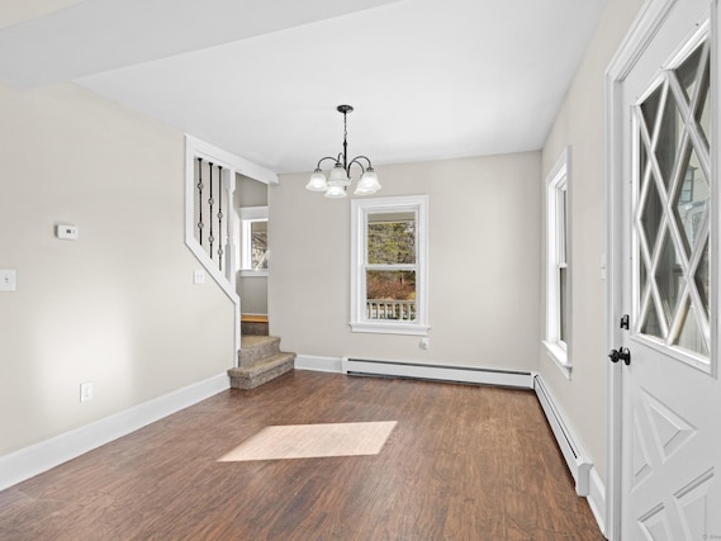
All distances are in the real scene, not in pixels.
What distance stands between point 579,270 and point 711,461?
156 centimetres

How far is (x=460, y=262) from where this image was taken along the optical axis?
4459 mm

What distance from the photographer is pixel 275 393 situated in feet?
13.4

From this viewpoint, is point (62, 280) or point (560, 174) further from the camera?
point (560, 174)

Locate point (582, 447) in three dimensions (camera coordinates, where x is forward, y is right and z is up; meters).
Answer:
(2.30, 1.30, -1.04)

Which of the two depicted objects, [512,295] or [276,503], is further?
[512,295]

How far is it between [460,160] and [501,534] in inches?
143

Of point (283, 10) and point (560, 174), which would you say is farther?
point (560, 174)

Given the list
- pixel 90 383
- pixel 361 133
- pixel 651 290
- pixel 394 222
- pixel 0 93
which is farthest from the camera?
pixel 394 222

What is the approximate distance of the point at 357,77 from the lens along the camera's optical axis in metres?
2.62

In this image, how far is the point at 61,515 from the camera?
2068 millimetres

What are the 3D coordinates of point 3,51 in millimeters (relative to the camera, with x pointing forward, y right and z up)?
(2023, -1821, 1118)

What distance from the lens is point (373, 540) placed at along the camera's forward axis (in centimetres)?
184

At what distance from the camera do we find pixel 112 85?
2.78 m

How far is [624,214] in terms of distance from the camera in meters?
1.74

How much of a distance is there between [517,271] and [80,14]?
4047 millimetres

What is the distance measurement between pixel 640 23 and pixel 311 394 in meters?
3.74

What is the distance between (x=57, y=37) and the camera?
1.91 meters

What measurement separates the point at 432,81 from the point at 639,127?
1.44 m

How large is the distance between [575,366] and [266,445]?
2199 mm

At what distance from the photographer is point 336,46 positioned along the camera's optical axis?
7.40 feet

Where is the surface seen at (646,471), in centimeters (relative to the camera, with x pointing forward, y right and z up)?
(147, 108, -76)

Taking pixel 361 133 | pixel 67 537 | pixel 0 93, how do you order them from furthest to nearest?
pixel 361 133 → pixel 0 93 → pixel 67 537
